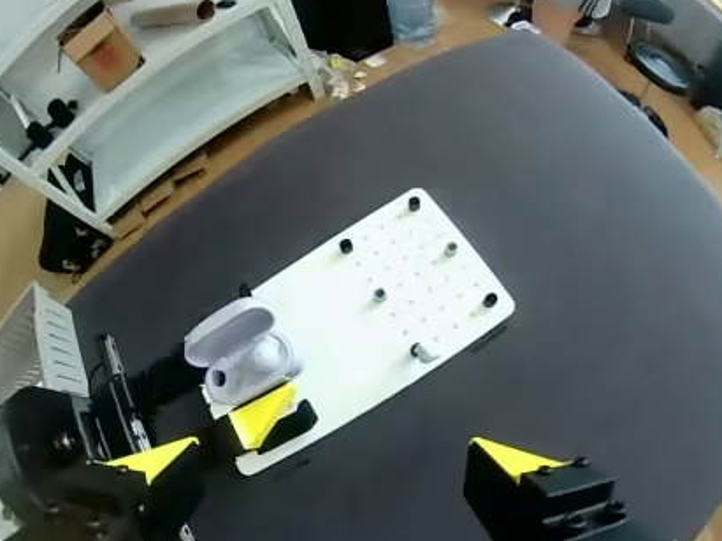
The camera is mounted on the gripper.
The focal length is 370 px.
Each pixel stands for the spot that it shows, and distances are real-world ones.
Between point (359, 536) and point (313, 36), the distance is 175 cm.
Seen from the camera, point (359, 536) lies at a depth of 27 cm.
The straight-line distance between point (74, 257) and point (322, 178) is 155 cm.
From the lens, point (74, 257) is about 133 cm away.
